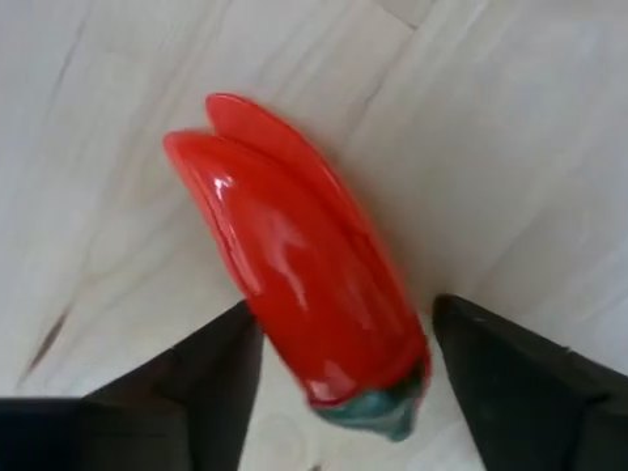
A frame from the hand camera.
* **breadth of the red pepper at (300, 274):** 30 mm
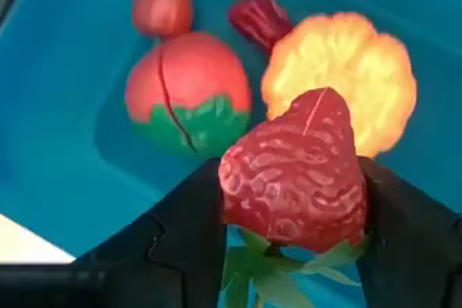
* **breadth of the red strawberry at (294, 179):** 27 mm
